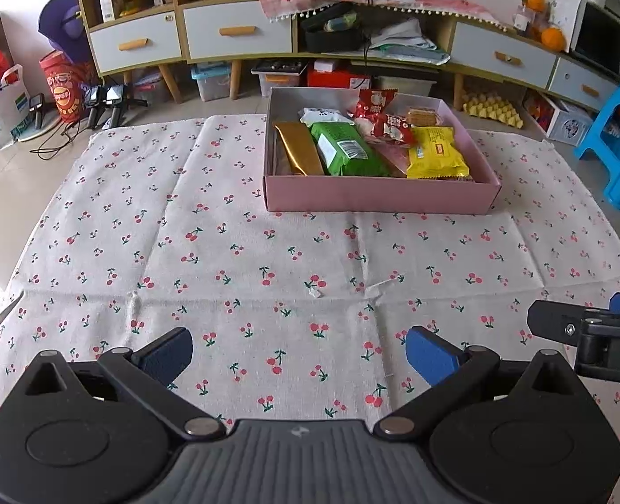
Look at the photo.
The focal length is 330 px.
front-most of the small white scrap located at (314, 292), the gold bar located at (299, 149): the small white scrap
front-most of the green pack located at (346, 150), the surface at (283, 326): the surface at (283, 326)
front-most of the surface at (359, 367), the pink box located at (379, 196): the surface at (359, 367)
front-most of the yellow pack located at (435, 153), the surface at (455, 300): the surface at (455, 300)
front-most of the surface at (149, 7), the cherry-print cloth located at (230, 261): the cherry-print cloth located at (230, 261)
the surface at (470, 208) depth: 332mm
